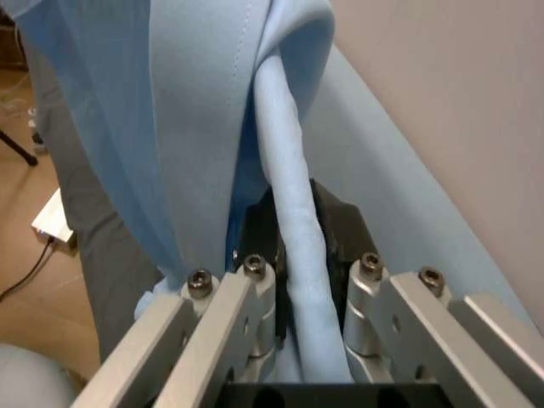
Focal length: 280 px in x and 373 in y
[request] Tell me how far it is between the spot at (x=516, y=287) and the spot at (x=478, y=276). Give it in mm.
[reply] Estimated: 66mm.
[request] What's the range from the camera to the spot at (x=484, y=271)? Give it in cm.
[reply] It's roughly 60.4cm from the lens.
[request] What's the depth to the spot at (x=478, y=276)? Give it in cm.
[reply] That's 60.2cm.
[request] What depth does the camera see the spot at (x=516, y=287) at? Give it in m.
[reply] Its depth is about 0.572m.
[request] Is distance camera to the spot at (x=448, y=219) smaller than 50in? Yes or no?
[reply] yes
